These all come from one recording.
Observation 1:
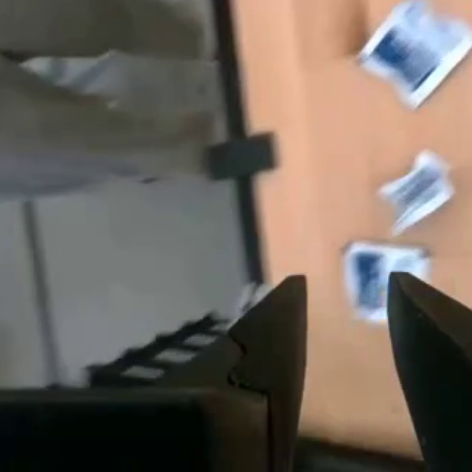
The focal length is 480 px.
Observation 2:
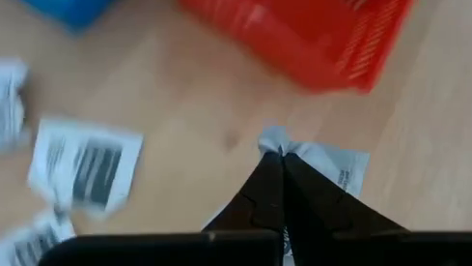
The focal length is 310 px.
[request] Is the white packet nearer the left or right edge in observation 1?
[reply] right
